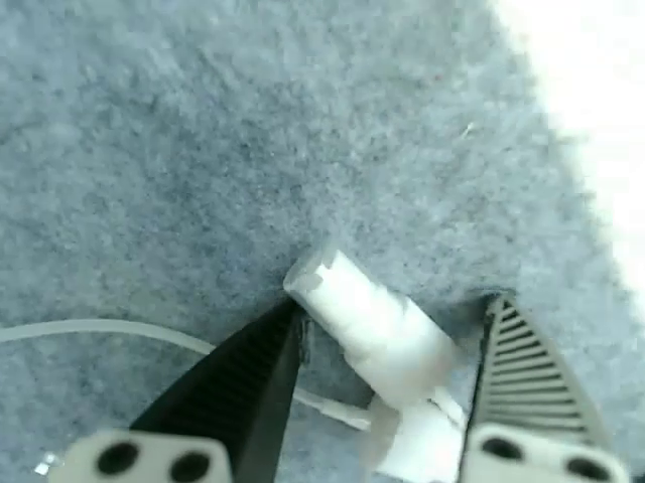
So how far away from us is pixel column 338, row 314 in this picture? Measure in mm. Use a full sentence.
In camera coordinates, pixel column 338, row 314 has a depth of 109 mm.
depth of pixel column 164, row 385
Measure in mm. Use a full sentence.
Relative to the camera, pixel column 164, row 385 sits at a depth of 137 mm.
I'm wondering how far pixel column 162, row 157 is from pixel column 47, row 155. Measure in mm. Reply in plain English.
Straight-line distance, pixel column 47, row 155 to pixel column 162, row 157: 28 mm.
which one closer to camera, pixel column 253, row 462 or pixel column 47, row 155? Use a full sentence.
Measured from the camera, the closer of pixel column 253, row 462 and pixel column 47, row 155 is pixel column 253, row 462.
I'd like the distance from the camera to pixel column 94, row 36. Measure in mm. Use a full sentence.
The camera's distance to pixel column 94, row 36 comes out to 94 mm.
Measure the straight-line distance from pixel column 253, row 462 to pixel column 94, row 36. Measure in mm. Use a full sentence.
The vector from pixel column 253, row 462 to pixel column 94, row 36 has a length of 91 mm.
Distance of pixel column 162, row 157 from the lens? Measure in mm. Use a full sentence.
The distance from the camera to pixel column 162, row 157 is 105 mm.
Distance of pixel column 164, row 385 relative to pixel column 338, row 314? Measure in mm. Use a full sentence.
From pixel column 338, row 314 to pixel column 164, row 385 it is 63 mm.
